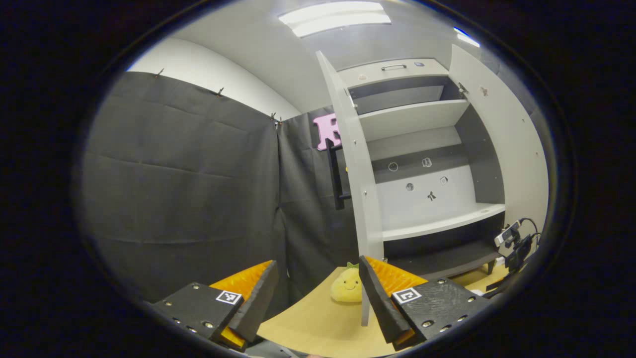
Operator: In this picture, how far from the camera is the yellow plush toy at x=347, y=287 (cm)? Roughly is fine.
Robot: Somewhere near 55 centimeters.
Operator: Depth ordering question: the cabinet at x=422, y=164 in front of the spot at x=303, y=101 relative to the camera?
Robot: Yes
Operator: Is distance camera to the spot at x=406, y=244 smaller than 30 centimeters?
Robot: No
